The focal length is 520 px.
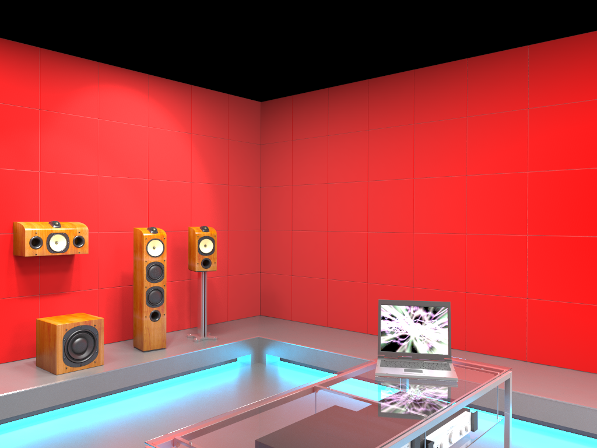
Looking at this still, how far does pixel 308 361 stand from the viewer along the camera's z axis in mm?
4533

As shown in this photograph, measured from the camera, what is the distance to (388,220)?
492cm

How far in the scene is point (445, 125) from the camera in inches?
179

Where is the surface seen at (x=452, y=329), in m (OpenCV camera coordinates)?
(1.34, 0.92, 4.50)

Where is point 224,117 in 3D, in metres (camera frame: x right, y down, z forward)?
(-0.80, -1.16, 5.64)

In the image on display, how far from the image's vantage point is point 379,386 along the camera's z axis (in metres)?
2.08

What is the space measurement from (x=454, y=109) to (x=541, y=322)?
1895mm

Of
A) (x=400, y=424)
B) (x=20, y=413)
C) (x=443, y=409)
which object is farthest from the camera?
(x=20, y=413)

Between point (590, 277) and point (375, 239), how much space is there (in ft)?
6.15

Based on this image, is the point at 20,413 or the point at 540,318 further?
the point at 540,318

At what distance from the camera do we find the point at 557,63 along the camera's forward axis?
394 cm

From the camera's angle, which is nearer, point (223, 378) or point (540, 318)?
point (540, 318)

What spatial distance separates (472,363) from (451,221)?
7.38ft

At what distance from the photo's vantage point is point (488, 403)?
11.4 feet

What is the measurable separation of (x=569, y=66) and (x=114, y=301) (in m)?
4.23

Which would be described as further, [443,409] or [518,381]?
[518,381]

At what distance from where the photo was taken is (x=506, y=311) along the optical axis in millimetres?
4192

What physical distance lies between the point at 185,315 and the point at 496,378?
3.64 m

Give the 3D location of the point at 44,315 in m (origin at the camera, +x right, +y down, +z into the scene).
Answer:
(-2.07, 0.74, 4.21)

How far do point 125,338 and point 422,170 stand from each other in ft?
10.2

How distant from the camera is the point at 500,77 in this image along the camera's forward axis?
422 centimetres

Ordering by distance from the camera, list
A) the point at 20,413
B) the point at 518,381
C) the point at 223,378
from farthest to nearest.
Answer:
the point at 223,378, the point at 518,381, the point at 20,413

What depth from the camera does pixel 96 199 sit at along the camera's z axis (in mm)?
4544
